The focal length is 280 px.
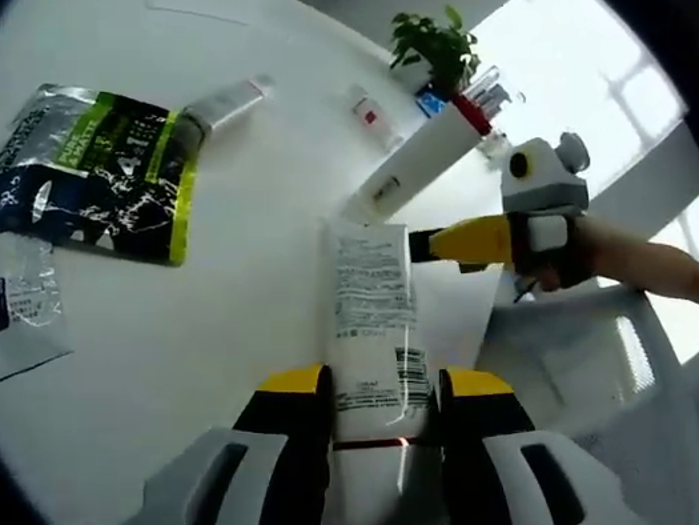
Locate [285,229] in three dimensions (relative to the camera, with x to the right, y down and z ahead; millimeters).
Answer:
(-42, -21, 181)

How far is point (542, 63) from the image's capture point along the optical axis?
1471 mm

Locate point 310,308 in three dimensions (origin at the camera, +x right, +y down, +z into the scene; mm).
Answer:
(-23, 27, 162)

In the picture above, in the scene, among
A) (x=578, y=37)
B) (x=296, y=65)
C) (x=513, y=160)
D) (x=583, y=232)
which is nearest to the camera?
(x=583, y=232)

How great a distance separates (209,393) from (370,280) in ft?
0.309

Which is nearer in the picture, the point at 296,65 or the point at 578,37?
the point at 296,65

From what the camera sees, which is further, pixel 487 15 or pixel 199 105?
pixel 487 15

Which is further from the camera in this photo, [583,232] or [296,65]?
[296,65]

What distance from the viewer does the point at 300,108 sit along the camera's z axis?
0.908ft

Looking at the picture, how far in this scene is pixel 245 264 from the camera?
0.491 feet

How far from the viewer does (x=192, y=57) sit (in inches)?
7.85

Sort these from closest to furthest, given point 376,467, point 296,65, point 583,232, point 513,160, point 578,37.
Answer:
point 376,467 < point 583,232 < point 513,160 < point 296,65 < point 578,37

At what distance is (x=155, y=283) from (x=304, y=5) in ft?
3.943

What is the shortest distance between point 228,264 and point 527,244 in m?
0.163

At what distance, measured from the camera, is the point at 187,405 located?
94 millimetres

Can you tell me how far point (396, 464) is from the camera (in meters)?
0.074

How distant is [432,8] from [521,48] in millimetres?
886

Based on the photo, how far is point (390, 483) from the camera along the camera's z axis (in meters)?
0.069

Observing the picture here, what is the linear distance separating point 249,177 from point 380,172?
0.111 metres

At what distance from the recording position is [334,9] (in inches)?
80.43

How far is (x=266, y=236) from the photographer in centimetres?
16.9

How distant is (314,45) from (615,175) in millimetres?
2497

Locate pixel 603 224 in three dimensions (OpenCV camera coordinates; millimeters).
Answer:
(219, -29, 169)
